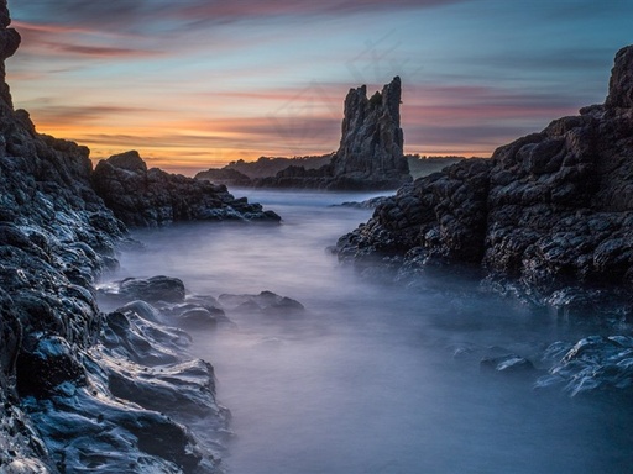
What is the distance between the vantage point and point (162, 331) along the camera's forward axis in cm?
1296

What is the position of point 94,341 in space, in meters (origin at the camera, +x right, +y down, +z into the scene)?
(-3.29, 1.55, 9.37)

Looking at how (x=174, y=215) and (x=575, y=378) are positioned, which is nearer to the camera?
(x=575, y=378)

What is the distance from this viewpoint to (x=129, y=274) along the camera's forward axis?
2387 cm

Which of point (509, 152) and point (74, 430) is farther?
point (509, 152)

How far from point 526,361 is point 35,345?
31.4 feet

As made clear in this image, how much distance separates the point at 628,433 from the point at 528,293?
7973 millimetres

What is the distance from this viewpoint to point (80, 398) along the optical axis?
21.7 feet

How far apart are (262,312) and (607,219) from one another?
9.53 metres

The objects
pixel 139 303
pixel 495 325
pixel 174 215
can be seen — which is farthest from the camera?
pixel 174 215

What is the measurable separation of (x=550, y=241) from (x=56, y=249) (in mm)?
13603

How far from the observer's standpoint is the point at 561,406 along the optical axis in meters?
11.3

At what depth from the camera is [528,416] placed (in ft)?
35.8

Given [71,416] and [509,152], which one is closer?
[71,416]

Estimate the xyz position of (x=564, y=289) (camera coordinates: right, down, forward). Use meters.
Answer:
(6.38, 1.36, 17.10)

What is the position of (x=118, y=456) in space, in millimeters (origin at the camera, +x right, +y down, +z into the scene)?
(-1873, 2073, 5976)

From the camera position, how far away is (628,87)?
18756mm

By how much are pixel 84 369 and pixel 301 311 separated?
37.5ft

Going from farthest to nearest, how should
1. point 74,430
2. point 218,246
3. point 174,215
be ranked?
point 174,215 > point 218,246 > point 74,430

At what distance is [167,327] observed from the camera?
44.8 ft

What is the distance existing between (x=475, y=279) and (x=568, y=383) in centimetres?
857

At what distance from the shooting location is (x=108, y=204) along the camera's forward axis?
40.4 meters

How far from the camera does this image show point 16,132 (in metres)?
30.2
